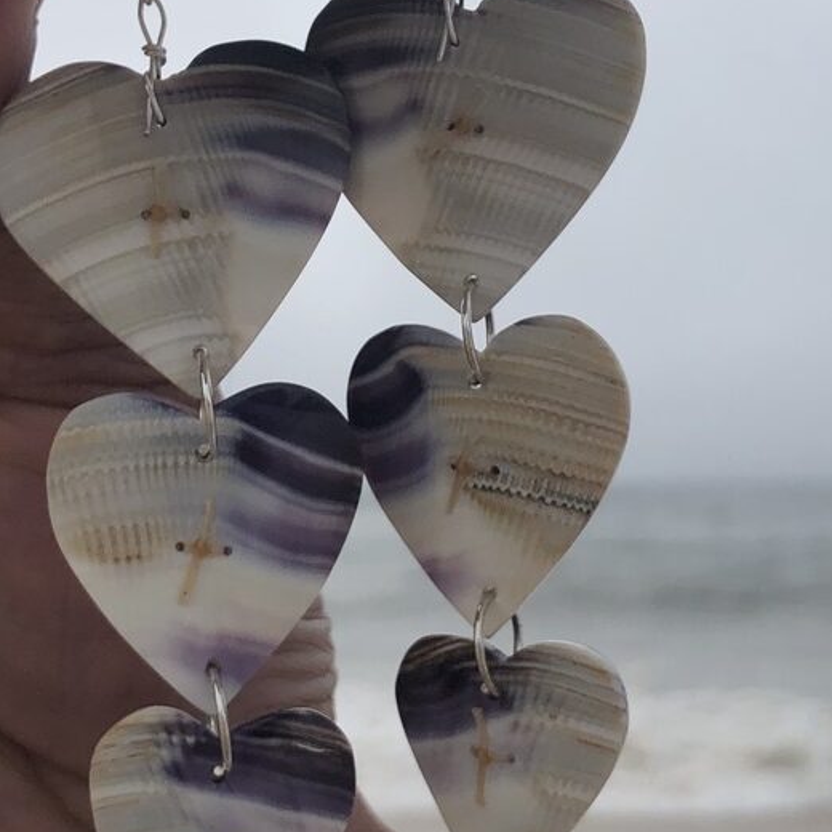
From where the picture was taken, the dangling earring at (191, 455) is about 17.1 centimetres away.
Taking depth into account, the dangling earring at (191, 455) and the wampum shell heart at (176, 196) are 1.9 centimetres apart.
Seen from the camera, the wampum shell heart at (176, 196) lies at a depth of 17.3 centimetres.
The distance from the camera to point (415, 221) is 18.0 centimetres.
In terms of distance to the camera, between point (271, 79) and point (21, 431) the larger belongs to point (21, 431).
